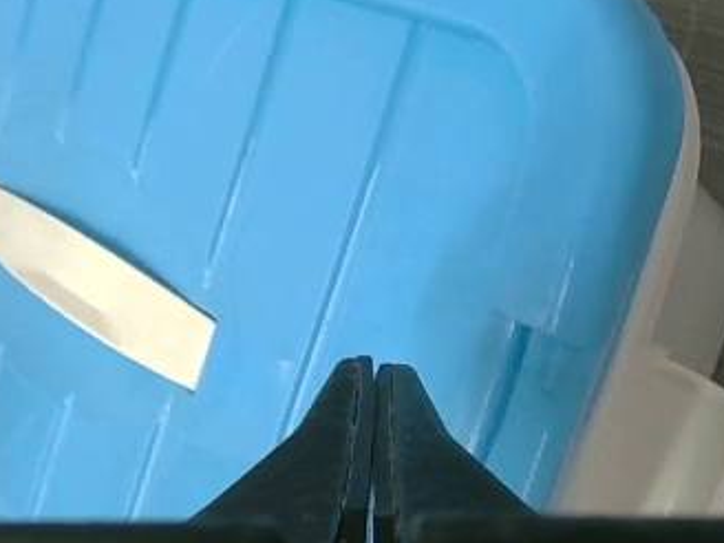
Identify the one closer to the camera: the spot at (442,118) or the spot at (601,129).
The spot at (601,129).

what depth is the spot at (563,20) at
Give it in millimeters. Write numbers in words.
One hundred sixty-three millimetres.

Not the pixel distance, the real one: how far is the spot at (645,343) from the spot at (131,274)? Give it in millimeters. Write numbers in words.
One hundred forty-five millimetres.

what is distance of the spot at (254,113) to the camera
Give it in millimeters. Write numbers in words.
Two hundred twenty-nine millimetres.

